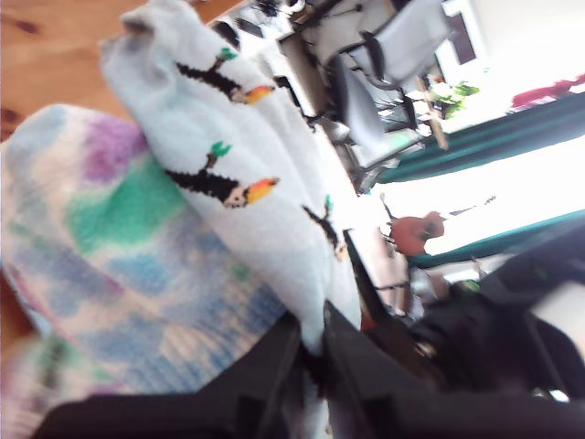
Operator: Let me know whether the bird sock near (x=246, y=174) is farther from the camera than 0.25 m. Write 1 for yes and 0 for no.
Robot: 0
Operator: From the camera's point of view, is the spot at pixel (x=569, y=167) or the spot at pixel (x=298, y=206) farther away? Reply in plain English.
Robot: The spot at pixel (x=569, y=167) lies farther out.
Operator: Of the spot at pixel (x=271, y=194) and the spot at pixel (x=523, y=214), which sits deeper in the scene? Reply in plain English.
Robot: The spot at pixel (x=523, y=214) is farther.
Operator: The spot at pixel (x=466, y=48) — depth? Reply in plain English.
Robot: Maybe 3.17 m.
Operator: Report the point-to-point distance between the spot at pixel (x=271, y=194) and the bird sock near (x=246, y=174). Reply in plain English.
Robot: Roughly 0.01 m.
